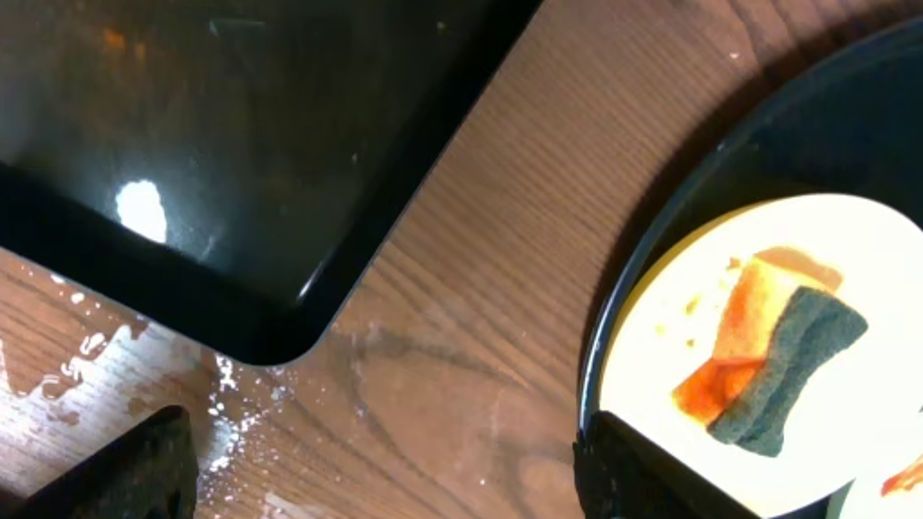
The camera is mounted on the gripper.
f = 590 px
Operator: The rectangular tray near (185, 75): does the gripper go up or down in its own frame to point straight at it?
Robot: Shift up.
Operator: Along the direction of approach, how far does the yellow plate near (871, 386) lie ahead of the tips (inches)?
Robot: That'd be 6.8 in.
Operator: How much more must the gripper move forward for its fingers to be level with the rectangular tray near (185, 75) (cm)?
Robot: About 16.6 cm along the axis.
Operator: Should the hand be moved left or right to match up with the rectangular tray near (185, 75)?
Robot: The answer is left.
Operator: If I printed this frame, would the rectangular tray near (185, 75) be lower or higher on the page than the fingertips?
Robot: In the frame, the rectangular tray near (185, 75) appears higher than the fingertips.
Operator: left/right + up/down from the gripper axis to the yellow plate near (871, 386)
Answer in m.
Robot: Move 0.261 m right and 0.139 m down.
